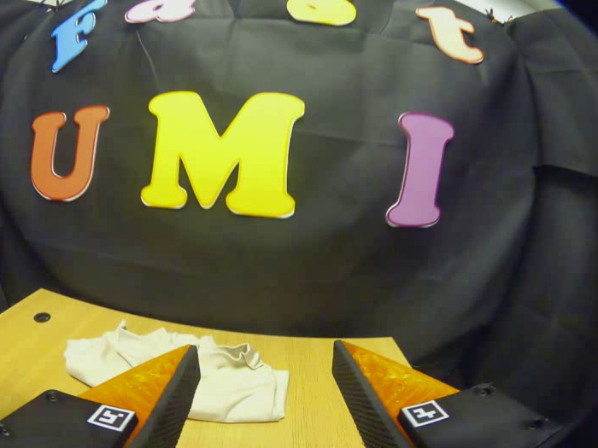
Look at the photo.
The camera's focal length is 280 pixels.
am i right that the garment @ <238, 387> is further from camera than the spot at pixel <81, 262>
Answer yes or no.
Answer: No
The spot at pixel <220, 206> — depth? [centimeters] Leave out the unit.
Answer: 60.8
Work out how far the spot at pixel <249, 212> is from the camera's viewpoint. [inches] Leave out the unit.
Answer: 24.4
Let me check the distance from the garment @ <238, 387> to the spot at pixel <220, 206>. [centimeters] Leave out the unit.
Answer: 45.7
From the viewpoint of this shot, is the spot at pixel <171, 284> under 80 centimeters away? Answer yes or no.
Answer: Yes
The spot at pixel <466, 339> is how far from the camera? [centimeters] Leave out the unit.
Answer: 74.6
